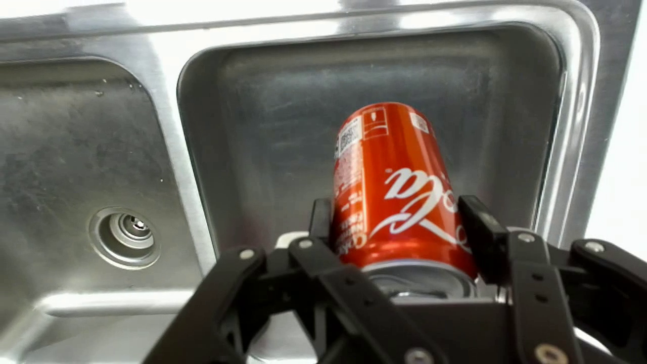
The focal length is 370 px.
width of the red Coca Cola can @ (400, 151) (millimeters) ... 48
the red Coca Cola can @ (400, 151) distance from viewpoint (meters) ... 0.15
